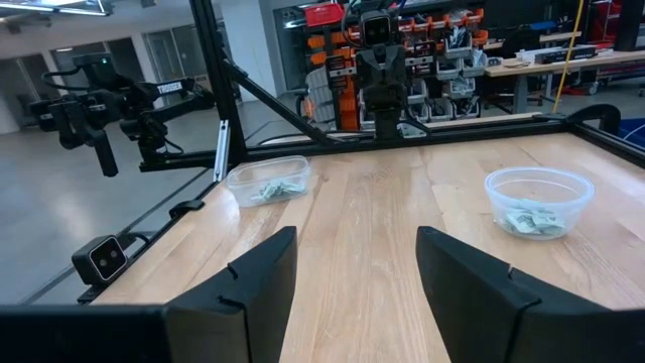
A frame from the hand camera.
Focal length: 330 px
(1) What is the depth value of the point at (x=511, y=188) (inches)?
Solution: The point at (x=511, y=188) sits 15.8 in from the camera.
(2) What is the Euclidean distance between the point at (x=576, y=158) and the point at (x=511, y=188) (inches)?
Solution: Straight-line distance, the point at (x=576, y=158) to the point at (x=511, y=188): 8.5 in.
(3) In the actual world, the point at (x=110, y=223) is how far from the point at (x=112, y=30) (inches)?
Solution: distance from the point at (x=110, y=223) to the point at (x=112, y=30) is roughly 136.5 in
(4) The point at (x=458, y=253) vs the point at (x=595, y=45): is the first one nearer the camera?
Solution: yes
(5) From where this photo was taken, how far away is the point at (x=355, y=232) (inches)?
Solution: Judging by eye, the point at (x=355, y=232) is 16.9 in from the camera.
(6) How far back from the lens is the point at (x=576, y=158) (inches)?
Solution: The depth of the point at (x=576, y=158) is 20.5 in.
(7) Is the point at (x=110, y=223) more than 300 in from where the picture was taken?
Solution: no
